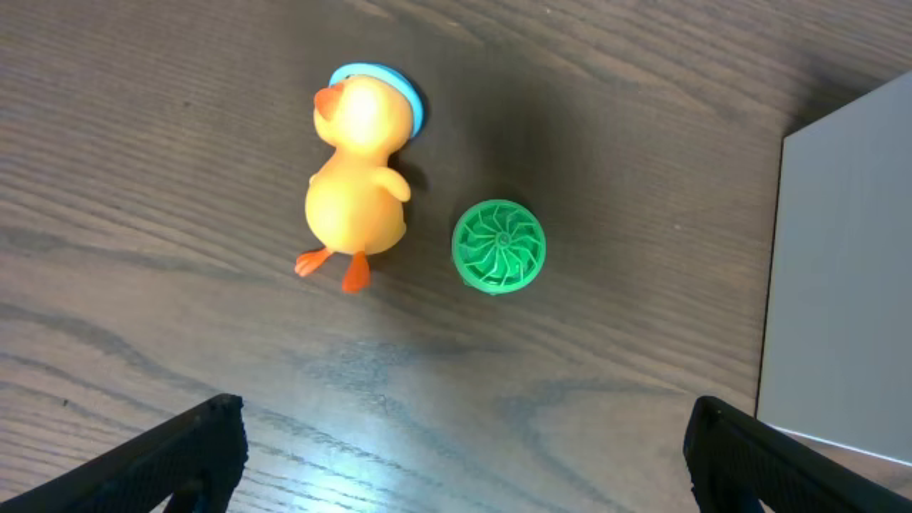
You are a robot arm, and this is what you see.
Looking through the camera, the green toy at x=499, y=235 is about 24.9 cm away.
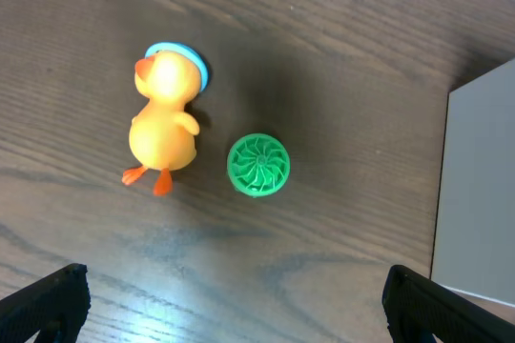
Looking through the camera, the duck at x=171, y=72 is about 23.6 cm away.
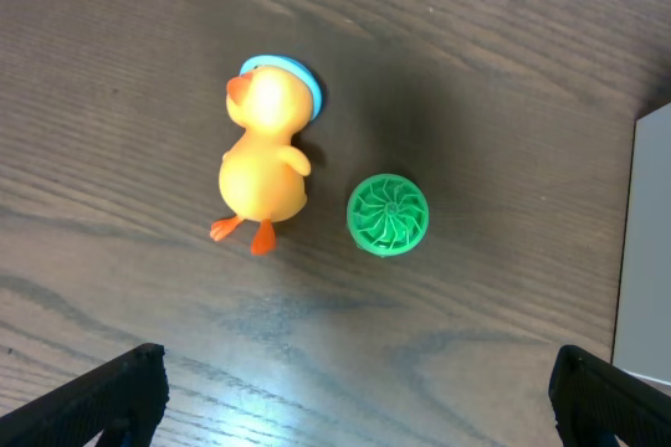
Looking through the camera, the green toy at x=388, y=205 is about 24.9 cm away.
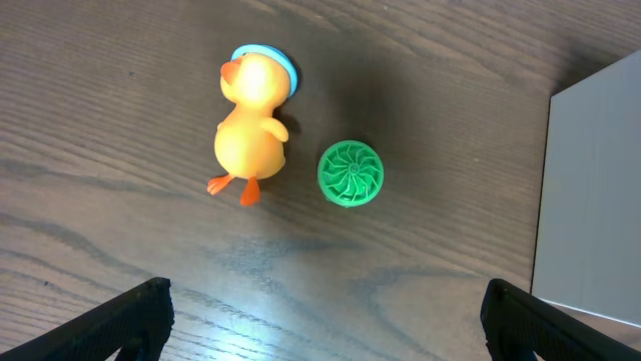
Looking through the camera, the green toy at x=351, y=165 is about 24.9 cm away.
